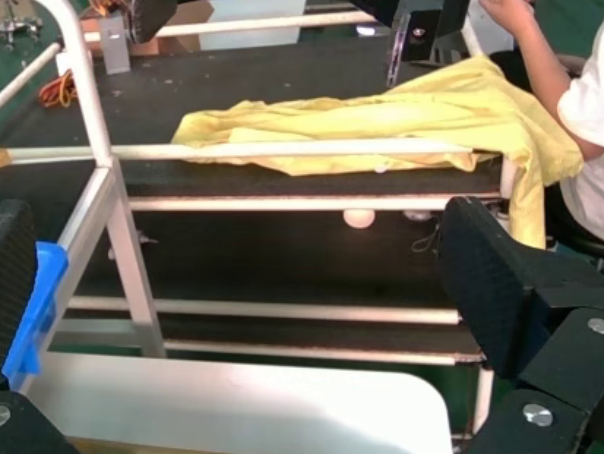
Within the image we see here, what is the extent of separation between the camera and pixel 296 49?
1.666 meters

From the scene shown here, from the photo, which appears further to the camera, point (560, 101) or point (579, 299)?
point (560, 101)

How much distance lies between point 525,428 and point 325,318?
4.417 feet

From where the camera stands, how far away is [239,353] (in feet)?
4.462

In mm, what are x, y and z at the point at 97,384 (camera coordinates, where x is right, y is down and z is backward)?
(-251, 194, -763)

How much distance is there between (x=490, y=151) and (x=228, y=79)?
2.181ft

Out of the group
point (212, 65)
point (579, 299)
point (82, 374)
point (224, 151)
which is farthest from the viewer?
point (212, 65)

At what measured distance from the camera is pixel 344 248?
156.9cm

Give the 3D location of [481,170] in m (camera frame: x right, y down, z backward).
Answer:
(0.304, -0.099, -1.159)

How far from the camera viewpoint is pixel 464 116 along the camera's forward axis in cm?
113.7

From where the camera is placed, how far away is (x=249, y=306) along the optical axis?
4.629 ft

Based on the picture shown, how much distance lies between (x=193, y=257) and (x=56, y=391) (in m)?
0.777

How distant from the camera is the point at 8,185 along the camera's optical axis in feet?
2.431

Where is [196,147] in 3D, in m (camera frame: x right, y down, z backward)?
(-0.193, -0.145, -1.141)

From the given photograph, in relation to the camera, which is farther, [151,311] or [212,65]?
[212,65]

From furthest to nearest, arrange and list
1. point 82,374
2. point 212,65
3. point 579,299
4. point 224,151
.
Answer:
point 212,65
point 224,151
point 82,374
point 579,299

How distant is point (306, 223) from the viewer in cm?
162.9

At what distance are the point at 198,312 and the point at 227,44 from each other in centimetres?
83.3

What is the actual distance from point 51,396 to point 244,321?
685 millimetres

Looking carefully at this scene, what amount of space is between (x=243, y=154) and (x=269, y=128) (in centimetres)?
9.8

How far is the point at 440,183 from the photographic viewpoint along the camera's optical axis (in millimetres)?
1139

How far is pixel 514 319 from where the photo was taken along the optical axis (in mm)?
130

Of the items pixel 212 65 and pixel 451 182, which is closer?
pixel 451 182
